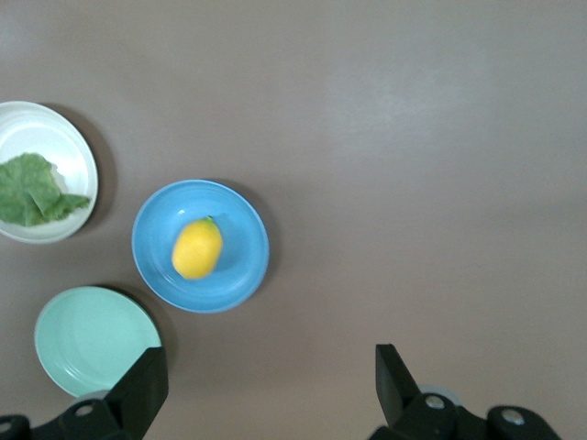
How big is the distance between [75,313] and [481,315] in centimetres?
63.6

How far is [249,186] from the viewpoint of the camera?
523mm

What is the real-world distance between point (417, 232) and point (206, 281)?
32.6cm

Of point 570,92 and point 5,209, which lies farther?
point 5,209

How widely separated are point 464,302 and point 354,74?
0.374m

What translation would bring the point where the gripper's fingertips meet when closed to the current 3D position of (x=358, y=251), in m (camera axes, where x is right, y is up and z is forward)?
(0.104, 0.015, 0.368)

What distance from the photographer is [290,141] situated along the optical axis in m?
0.507

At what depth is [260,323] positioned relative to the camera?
562 millimetres

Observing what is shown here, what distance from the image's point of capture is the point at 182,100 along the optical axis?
0.504 meters

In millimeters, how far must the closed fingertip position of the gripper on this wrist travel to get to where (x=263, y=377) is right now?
462

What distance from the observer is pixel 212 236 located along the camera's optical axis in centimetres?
48.8

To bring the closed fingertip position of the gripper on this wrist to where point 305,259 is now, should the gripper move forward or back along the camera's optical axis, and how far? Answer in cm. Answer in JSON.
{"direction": "forward", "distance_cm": 37.5}

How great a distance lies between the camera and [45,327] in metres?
0.559

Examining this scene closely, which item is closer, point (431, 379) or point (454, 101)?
point (454, 101)

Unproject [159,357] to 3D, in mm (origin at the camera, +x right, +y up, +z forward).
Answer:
(-54, -54, 139)

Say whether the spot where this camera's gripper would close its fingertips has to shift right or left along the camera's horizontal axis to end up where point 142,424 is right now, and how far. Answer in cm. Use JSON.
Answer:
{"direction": "left", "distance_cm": 4.3}

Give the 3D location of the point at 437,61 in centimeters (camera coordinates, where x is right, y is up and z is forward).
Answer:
(19.1, 21.6, 47.6)

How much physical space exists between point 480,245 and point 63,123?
0.633 metres

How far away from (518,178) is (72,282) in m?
0.697

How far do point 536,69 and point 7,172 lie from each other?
2.502 ft

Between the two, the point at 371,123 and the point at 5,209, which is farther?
the point at 5,209

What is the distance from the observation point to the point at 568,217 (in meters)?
0.505

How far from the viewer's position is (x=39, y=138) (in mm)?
518

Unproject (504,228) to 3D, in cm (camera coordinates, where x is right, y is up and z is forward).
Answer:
(30.4, -1.1, 51.3)

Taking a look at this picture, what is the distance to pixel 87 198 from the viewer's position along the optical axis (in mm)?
524
